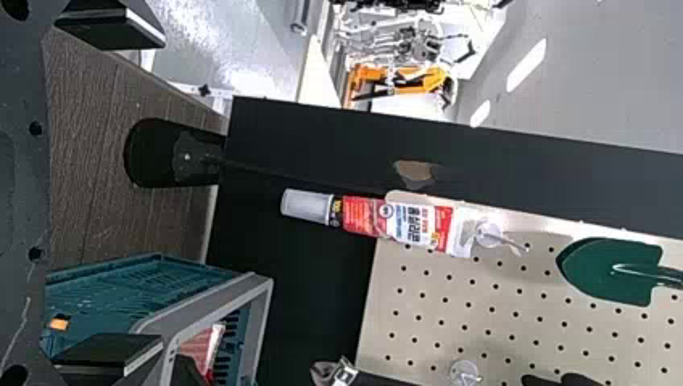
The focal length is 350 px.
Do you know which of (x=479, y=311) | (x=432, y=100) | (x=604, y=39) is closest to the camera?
(x=479, y=311)

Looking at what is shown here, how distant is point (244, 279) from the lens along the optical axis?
0.380m

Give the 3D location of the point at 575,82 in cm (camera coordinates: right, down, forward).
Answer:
(155.7, -72.8, 229.9)

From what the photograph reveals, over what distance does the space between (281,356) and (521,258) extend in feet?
1.214

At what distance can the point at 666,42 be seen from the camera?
1822 mm

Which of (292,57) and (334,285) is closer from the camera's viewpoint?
(334,285)

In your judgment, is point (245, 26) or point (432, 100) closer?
point (245, 26)

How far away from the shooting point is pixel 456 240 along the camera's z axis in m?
0.381

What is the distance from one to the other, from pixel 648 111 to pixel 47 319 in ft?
7.762

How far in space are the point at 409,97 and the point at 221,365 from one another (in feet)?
13.426

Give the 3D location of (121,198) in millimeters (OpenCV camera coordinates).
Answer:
(-233, 7, 367)

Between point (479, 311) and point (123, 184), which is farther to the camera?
point (479, 311)

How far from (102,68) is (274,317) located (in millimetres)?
393

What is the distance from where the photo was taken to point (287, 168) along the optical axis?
553mm

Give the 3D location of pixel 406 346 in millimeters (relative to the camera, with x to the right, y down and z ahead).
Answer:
(84, 201, 449)

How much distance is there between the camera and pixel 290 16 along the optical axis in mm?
2401

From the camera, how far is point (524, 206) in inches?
19.59

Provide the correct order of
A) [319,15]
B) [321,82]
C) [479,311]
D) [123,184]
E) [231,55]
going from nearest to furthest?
[123,184]
[479,311]
[321,82]
[231,55]
[319,15]

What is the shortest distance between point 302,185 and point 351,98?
3455 mm

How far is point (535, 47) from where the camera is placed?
2.915 m

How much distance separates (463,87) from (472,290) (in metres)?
4.072

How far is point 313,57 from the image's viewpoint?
1340 millimetres

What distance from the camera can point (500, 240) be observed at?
0.415 metres
